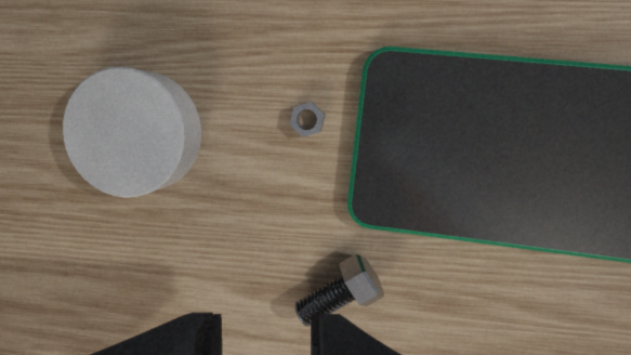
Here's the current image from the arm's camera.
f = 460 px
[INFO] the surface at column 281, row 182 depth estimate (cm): 19.9
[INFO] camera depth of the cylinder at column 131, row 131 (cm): 18.3
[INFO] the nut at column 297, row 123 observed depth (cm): 18.8
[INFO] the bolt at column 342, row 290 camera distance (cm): 18.9
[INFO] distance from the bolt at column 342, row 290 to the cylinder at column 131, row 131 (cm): 10.7
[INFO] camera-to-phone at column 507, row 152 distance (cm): 17.8
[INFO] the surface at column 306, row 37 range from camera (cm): 18.9
